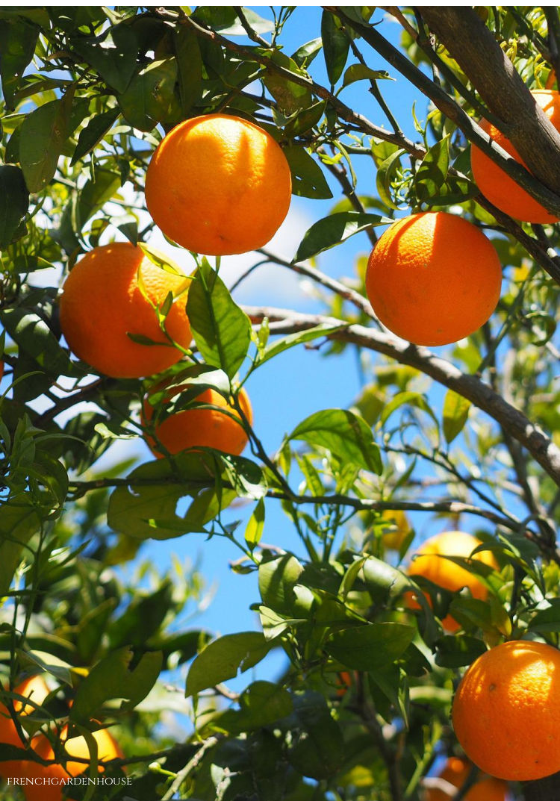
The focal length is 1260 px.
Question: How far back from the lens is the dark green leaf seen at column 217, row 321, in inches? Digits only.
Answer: 27.5

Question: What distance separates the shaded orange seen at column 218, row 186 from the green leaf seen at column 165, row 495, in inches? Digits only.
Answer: 8.9

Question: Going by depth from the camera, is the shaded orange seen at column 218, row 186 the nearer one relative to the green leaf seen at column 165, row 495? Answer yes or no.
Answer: yes

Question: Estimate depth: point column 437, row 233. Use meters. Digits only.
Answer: 0.637

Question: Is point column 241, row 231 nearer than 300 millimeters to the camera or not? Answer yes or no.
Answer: no

